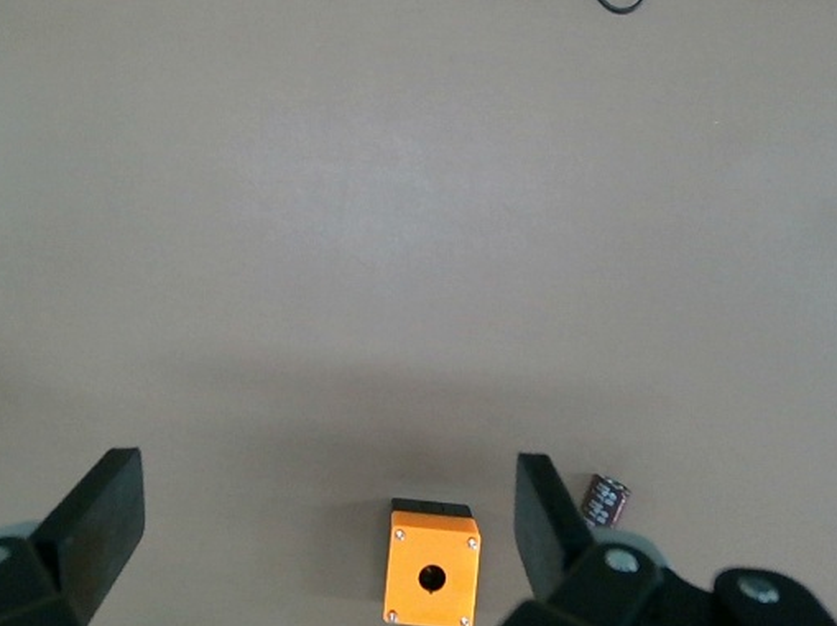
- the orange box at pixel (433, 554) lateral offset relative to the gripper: Right by 5.9 cm.
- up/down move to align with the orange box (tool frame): Down by 23.8 cm.
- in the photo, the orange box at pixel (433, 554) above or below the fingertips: Below.
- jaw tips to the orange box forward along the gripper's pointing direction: 32.6 cm.
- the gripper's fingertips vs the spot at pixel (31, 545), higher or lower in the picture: Higher.
